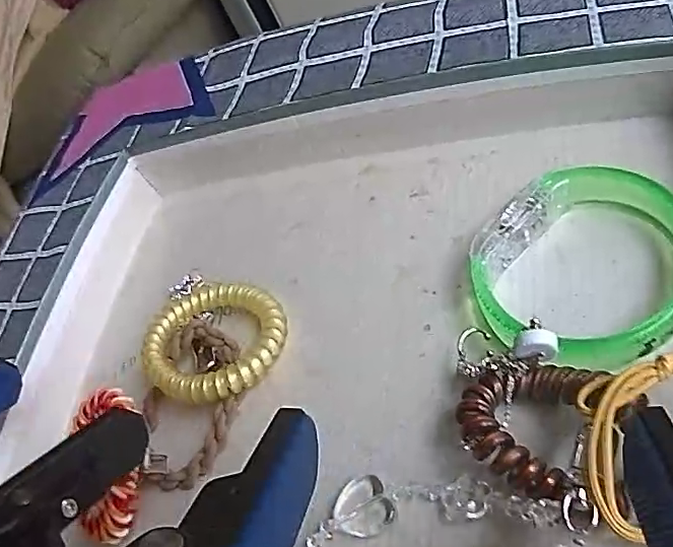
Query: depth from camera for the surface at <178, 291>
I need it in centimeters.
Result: around 27.3 cm
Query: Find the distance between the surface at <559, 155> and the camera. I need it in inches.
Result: around 9.0 in
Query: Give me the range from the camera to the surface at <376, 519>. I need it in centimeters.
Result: around 17.4 cm
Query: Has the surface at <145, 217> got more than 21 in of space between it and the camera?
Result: no
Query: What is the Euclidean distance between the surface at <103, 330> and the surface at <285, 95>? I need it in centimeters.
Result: around 16.5 cm
